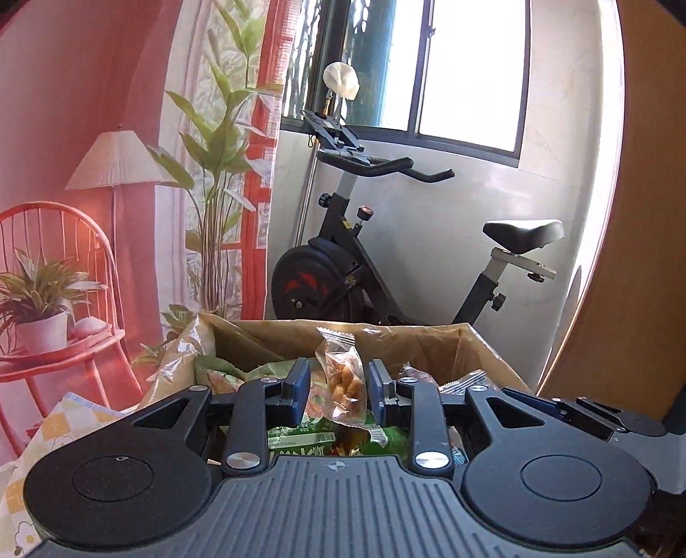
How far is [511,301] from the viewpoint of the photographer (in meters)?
1.059

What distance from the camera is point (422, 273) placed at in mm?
1276

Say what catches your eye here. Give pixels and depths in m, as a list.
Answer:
- open cardboard box (484, 347): 0.305 m

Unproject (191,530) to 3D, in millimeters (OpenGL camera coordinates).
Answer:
(-25, -40, -39)

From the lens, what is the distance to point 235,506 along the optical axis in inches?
1.83

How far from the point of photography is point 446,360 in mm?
347

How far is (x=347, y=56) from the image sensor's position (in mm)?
1368

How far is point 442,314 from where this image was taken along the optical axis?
1.259m

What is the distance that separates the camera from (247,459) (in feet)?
0.198

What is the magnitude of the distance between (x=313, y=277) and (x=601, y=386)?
101.7 cm

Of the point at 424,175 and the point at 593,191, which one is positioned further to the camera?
the point at 424,175

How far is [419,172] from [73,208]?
1.111 meters

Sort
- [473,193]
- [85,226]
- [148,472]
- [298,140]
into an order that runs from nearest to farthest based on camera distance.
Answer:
[148,472] < [85,226] < [473,193] < [298,140]

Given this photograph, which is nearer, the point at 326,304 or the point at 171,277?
the point at 171,277

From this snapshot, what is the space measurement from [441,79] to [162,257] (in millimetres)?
1295

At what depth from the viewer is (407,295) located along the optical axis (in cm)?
134.0

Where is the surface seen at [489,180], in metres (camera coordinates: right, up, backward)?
(0.545, 0.400, -1.014)

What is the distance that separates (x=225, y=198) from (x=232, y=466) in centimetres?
85.3
